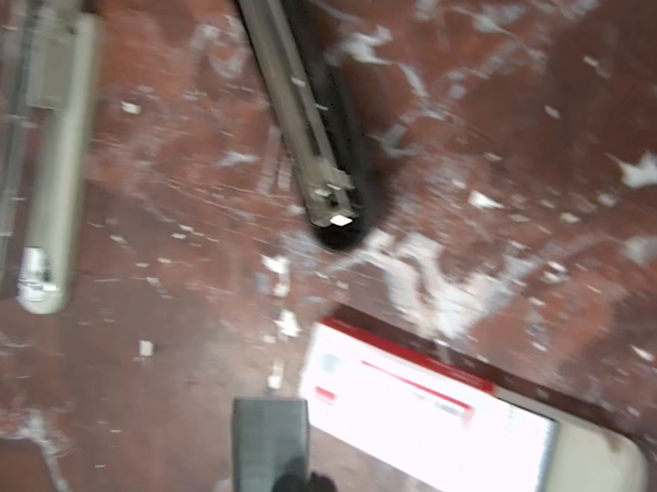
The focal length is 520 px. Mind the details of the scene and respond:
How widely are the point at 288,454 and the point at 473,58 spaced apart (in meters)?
0.148

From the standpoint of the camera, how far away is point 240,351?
0.241m

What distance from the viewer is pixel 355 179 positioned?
0.595 feet

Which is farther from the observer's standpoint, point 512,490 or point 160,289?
point 160,289

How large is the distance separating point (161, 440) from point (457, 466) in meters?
0.148

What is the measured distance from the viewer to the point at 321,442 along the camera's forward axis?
230 mm

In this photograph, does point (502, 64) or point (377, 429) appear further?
point (377, 429)

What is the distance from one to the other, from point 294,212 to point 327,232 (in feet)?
0.119

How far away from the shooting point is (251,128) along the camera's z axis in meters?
0.226

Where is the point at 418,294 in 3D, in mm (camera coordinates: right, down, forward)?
(34, 17, 206)

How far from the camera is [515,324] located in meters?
0.193

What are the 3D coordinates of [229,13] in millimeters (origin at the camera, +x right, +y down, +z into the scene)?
(-45, -98, 223)

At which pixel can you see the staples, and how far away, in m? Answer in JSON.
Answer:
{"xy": [271, 449], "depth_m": 0.091}

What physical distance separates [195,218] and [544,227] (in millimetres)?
149

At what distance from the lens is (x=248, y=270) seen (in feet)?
0.769

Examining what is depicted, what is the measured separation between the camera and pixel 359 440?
8.27 inches

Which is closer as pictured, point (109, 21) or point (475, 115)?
point (475, 115)

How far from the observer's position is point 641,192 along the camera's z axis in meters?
0.173
